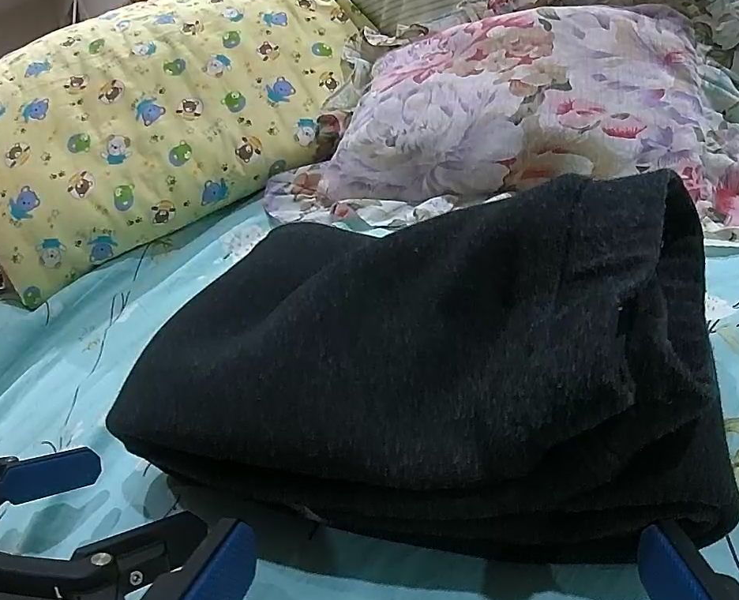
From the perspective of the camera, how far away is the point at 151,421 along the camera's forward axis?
17.1 centimetres

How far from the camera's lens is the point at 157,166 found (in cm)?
47.3

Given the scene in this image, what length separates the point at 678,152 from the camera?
11.74 inches

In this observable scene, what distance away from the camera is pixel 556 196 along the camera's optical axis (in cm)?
14.5

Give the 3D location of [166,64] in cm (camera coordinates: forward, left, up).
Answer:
(48.5, 24.3, 28.1)

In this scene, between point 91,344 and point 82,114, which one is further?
point 82,114

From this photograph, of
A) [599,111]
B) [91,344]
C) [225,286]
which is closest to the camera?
[225,286]

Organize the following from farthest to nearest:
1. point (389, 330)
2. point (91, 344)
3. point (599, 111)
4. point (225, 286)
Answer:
point (91, 344)
point (599, 111)
point (225, 286)
point (389, 330)

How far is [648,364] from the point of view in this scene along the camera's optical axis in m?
0.10

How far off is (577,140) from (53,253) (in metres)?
0.49

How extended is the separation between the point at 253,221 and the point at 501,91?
273mm

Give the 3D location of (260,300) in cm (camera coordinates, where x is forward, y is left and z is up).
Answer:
(21.0, 4.8, 0.1)

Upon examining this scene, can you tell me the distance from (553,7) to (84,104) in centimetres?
48.7

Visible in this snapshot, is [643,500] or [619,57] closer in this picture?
[643,500]

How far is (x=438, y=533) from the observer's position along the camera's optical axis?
0.13 m

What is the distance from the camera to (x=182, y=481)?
215mm

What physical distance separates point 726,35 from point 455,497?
1.499ft

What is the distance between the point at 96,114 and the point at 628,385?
1.827ft

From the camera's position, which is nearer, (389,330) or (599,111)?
(389,330)

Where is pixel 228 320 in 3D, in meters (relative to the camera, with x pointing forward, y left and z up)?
(0.203, 0.061, -0.007)

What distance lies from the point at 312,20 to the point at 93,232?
1.216ft

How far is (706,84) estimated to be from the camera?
31.7 centimetres

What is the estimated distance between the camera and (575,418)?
0.323 feet
